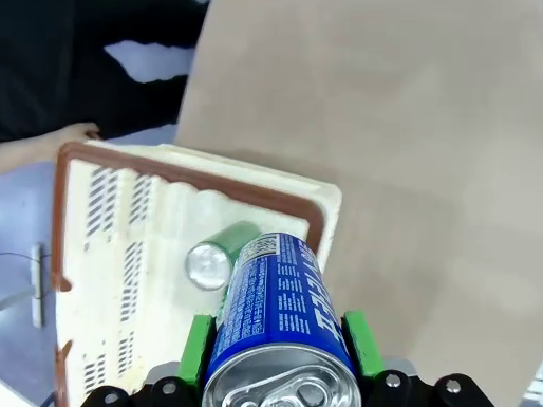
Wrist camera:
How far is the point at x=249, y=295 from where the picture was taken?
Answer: approx. 13.9 cm
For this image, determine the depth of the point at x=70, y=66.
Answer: approx. 58.2 cm
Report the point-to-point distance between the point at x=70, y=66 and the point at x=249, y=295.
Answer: approx. 62.7 cm
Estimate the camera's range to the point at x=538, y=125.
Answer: approx. 39.3 cm
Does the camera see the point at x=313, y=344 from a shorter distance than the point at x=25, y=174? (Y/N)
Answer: Y
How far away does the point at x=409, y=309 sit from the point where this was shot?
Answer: approx. 46.2 cm
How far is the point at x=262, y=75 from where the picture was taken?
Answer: approx. 47.1 cm
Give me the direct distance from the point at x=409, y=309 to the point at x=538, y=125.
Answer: approx. 29.3 cm
